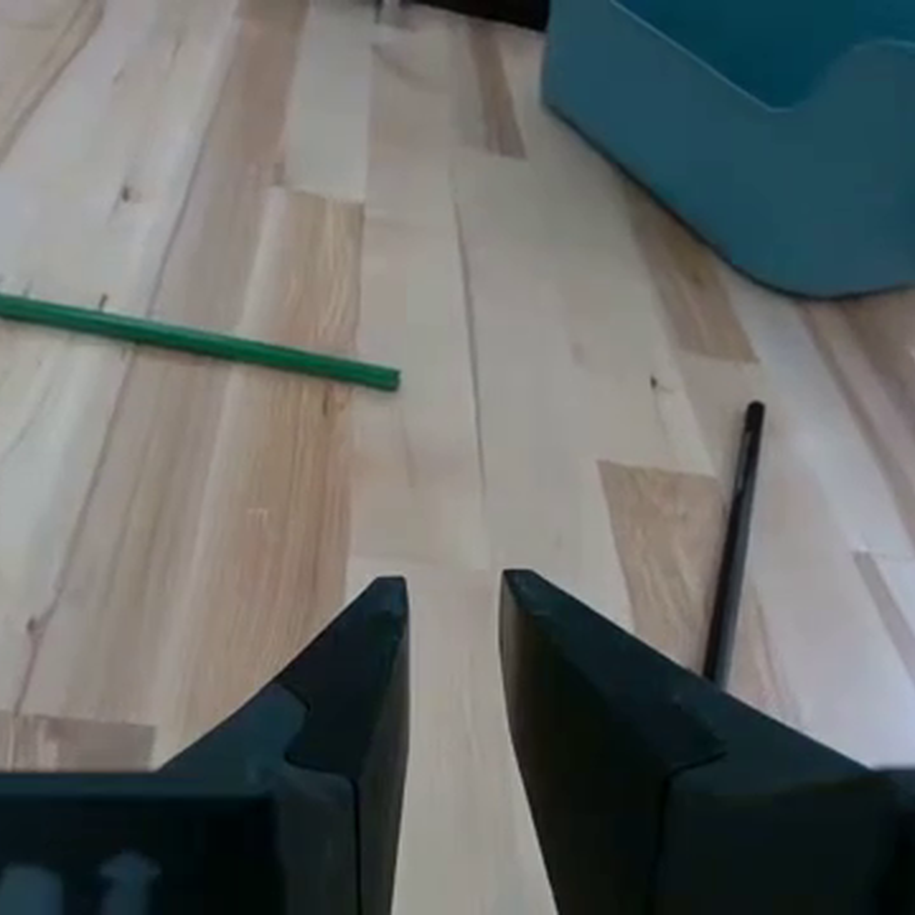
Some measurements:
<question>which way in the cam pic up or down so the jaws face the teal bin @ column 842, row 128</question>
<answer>up</answer>
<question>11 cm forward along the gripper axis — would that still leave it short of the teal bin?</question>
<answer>yes</answer>
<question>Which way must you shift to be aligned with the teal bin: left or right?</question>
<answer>right</answer>
